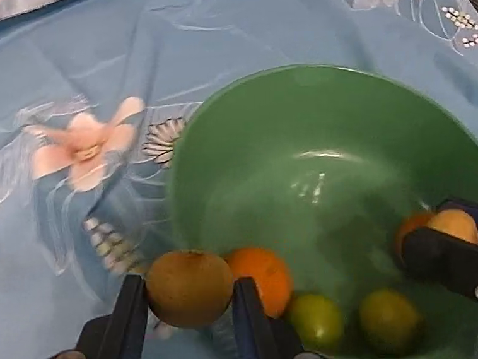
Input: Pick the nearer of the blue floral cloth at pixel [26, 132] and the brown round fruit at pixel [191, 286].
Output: the brown round fruit
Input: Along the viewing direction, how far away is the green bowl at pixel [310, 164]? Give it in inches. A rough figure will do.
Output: approx. 11 inches
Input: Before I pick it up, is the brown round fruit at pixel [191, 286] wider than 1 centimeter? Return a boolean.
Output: true
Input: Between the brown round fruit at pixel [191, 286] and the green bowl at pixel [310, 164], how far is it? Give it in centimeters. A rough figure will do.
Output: approx. 20 centimeters
